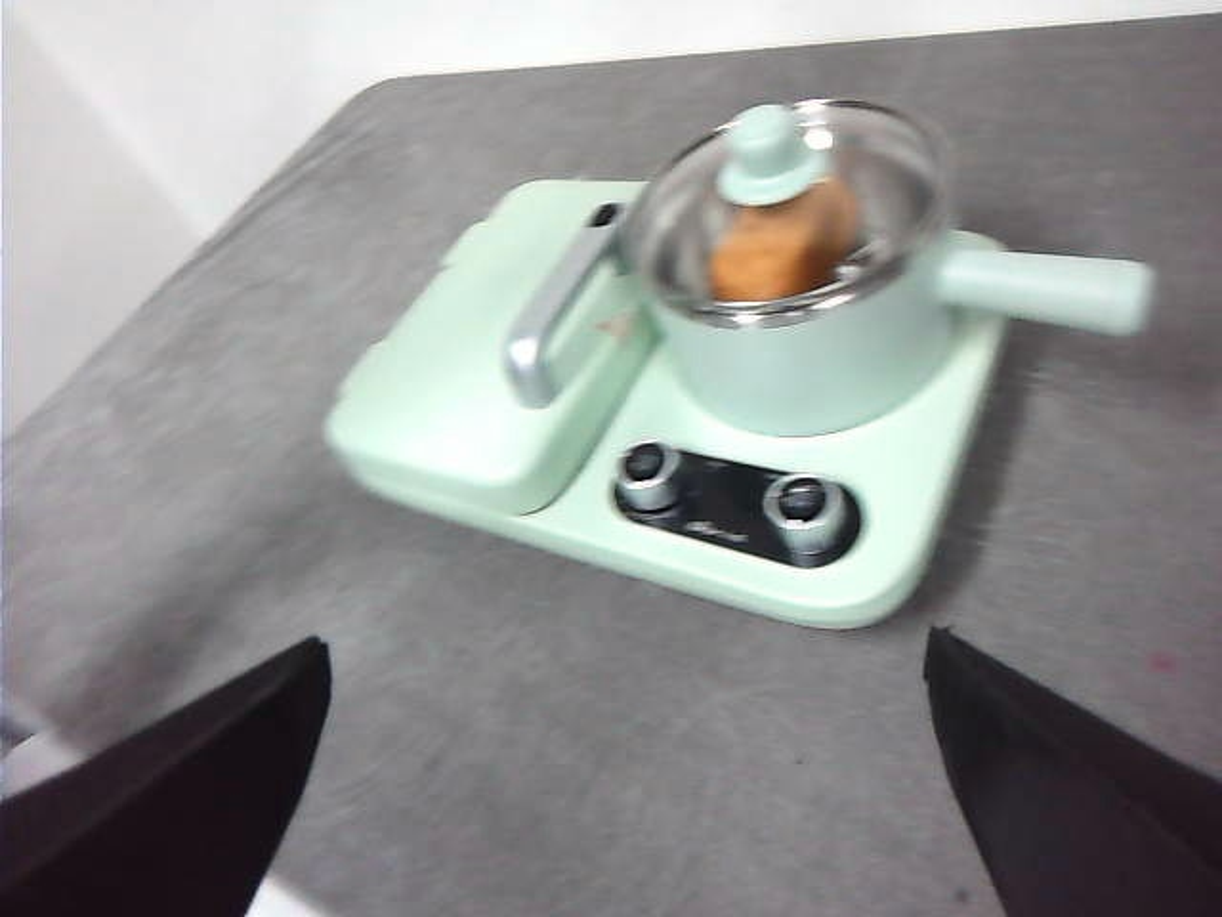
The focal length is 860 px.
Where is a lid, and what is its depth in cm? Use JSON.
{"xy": [884, 153], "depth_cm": 43.2}
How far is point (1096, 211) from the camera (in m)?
0.55
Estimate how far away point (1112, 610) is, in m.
0.39
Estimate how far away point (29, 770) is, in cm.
53.1
